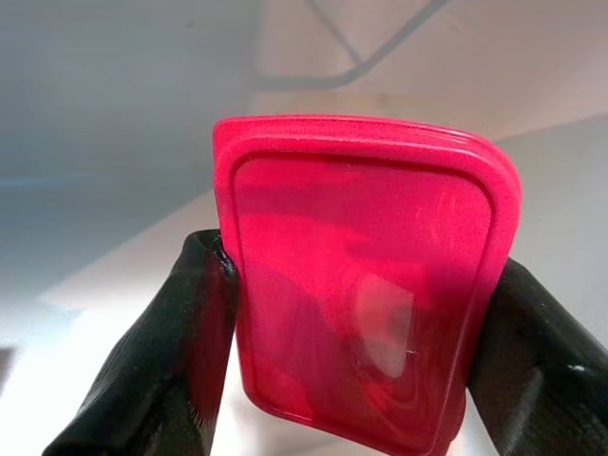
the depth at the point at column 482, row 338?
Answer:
0.075 metres
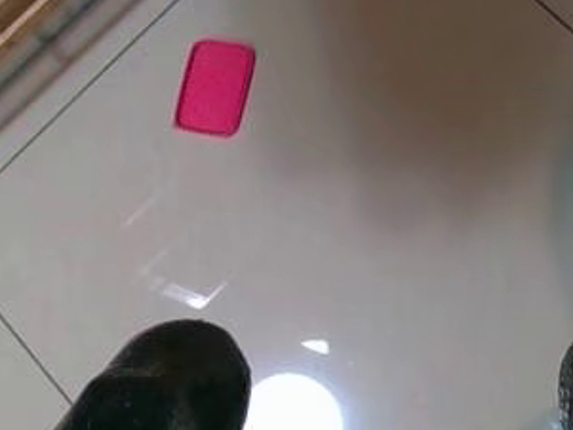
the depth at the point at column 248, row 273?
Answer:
0.723 metres
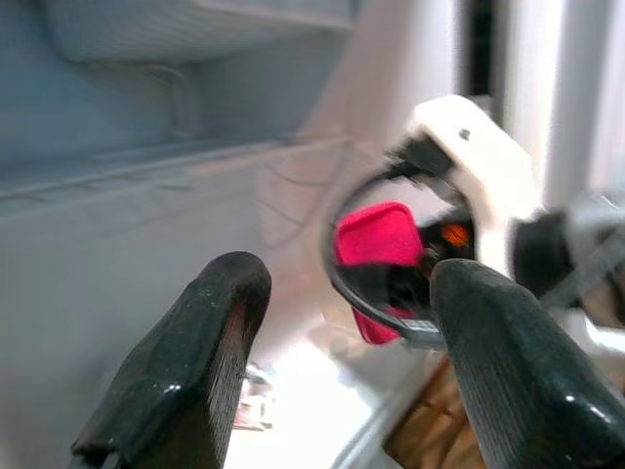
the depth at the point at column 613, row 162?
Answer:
0.306 metres
